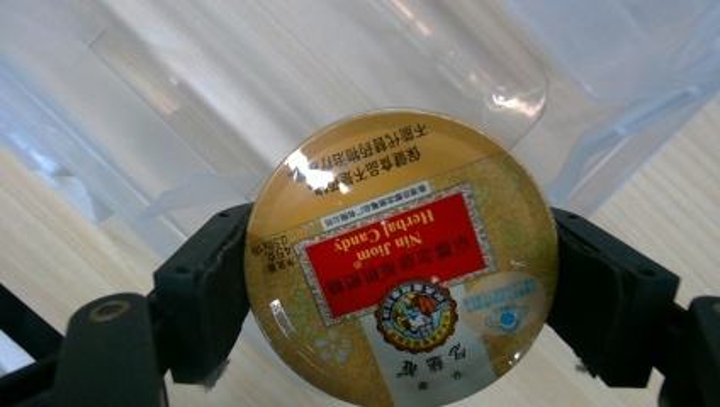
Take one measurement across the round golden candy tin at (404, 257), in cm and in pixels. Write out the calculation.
Real size ≈ 6.5 cm
Edges: (247, 257), (556, 257)
Size in pixels = 556 - 247 = 309 px
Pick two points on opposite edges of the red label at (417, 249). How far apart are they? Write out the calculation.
Real size ≈ 3.4 cm
Edges: (319, 284), (475, 229)
Size in pixels = √((475 - 319)² + (284 - 229)²) = 165 px
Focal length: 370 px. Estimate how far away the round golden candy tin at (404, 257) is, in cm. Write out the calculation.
Depth = focal length × real size / size in pixels = 370 × 6.5 / 309 = 7.8 cm
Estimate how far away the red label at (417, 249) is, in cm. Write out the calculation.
Depth = focal length × real size / size in pixels = 370 × 3.4 / 165 = 7.6 cm
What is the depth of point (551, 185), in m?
0.217
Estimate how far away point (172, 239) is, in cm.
21.4
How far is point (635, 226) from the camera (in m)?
0.219
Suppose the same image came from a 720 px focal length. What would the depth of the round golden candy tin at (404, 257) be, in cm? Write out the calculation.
Depth = focal length × real size / size in pixels = 720 × 6.5 / 309 = 15.1 cm
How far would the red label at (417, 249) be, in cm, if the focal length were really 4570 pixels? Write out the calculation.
Depth = focal length × real size / size in pixels = 4570 × 3.4 / 165 = 94.2 cm
